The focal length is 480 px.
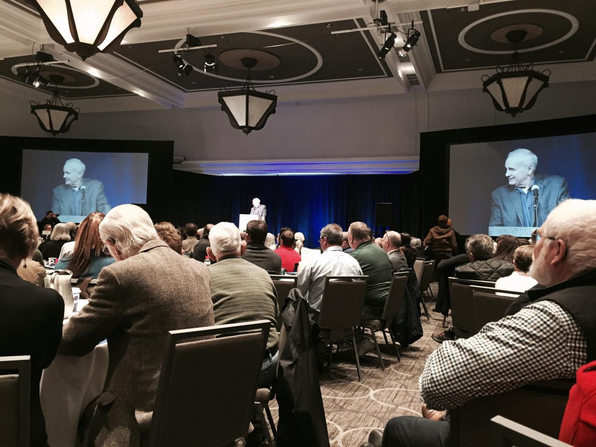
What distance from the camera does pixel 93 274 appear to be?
3260mm

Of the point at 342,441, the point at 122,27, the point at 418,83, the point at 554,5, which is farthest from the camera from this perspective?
the point at 418,83

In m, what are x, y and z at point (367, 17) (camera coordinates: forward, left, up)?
(6.48, -0.94, 2.77)

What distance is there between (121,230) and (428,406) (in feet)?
4.61

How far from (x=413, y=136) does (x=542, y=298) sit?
9220 mm

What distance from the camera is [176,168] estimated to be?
482 inches

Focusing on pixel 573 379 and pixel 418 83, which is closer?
pixel 573 379

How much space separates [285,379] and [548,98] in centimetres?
876

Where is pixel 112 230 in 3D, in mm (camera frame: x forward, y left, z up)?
(2074, 799, -31)

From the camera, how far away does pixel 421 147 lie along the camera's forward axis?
9.62 meters

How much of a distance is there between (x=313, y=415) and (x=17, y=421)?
1.28m

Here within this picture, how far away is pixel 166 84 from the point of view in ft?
34.2

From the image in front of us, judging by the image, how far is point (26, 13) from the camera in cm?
701

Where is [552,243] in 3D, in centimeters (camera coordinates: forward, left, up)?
(151, -80, -6)

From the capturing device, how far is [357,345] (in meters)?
4.82

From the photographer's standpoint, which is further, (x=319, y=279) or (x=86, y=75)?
(x=86, y=75)

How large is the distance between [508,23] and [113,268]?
722cm

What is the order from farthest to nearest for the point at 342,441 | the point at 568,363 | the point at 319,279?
the point at 319,279 > the point at 342,441 > the point at 568,363

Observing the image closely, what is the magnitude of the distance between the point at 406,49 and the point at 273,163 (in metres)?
5.63

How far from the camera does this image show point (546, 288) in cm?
140

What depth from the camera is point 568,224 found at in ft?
4.84

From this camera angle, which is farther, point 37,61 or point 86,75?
point 86,75

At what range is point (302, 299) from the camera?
2.36 metres
